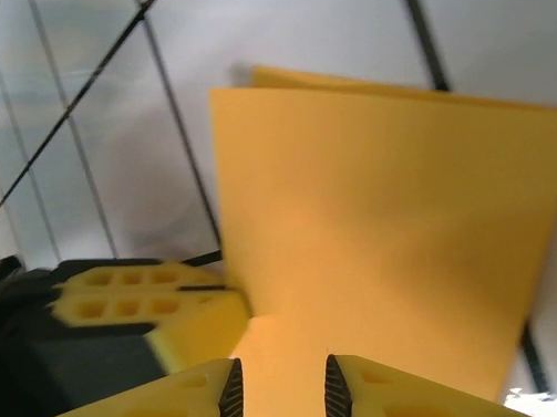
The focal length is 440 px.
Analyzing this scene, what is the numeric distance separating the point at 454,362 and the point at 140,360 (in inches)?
3.60

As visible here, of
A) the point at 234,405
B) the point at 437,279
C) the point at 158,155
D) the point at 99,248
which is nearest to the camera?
the point at 234,405

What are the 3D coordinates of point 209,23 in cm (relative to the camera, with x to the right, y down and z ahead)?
(-2.3, -6.2, 14.6)

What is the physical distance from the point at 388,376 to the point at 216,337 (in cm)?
8.3

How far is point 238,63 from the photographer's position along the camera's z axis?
0.14 meters

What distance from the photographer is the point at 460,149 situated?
9.7 centimetres

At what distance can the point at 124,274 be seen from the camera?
0.17 metres

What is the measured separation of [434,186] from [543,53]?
3.4 cm

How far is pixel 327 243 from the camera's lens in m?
0.13

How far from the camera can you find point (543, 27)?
0.08 m

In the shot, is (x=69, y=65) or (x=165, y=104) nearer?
(x=165, y=104)

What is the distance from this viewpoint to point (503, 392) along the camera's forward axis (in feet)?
0.34

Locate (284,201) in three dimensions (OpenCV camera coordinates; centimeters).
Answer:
(0.2, -0.2, 13.9)

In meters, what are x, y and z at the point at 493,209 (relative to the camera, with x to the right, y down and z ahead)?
(0.047, 0.000, 0.095)

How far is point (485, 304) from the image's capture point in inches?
3.99

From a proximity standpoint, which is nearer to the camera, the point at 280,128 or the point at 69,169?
the point at 280,128

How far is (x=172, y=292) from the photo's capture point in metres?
0.16

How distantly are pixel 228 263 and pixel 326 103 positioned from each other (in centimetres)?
7.3

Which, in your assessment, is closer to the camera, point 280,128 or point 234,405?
point 234,405

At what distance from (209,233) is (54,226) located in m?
0.18

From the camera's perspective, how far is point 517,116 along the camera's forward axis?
8.8 cm

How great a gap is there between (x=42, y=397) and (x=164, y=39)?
131mm

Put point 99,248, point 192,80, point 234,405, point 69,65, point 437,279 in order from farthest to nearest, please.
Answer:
point 99,248 > point 69,65 > point 192,80 > point 437,279 > point 234,405
